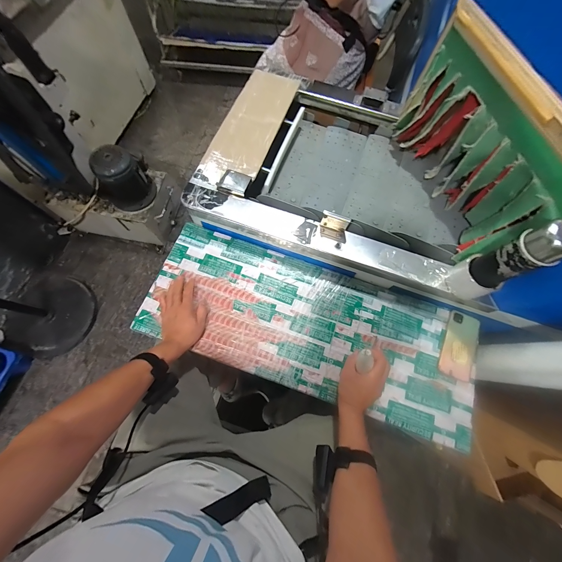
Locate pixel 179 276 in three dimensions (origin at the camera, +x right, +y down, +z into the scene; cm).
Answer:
(-26.9, -1.2, 66.4)

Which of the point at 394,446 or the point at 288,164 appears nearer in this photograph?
the point at 288,164

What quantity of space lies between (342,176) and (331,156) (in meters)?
0.082

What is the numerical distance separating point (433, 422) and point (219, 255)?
2.168ft

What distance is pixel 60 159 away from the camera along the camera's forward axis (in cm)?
106.7

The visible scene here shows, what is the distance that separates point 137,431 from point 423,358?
0.657m

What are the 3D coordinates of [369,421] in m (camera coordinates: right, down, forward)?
(0.428, 0.677, 1.216)

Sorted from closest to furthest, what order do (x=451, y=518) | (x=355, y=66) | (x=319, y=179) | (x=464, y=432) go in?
(x=464, y=432) < (x=319, y=179) < (x=355, y=66) < (x=451, y=518)

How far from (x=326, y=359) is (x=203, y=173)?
0.587 metres

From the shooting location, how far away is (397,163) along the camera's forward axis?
776mm

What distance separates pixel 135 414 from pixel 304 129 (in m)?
0.906

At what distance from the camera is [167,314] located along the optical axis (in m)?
0.609

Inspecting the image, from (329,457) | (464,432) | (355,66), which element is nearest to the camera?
(329,457)

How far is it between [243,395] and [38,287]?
119.0 centimetres

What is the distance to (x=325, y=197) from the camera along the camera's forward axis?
0.741 m

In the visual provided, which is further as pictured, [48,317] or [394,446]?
[48,317]

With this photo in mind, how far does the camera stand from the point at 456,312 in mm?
649

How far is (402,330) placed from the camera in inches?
25.29

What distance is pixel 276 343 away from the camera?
62.2cm

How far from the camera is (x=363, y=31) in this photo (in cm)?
81.7

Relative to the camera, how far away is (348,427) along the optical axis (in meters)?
0.501

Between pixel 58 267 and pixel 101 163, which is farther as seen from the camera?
pixel 58 267

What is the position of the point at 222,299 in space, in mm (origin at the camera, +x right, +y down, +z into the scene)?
(-155, 48, 661)
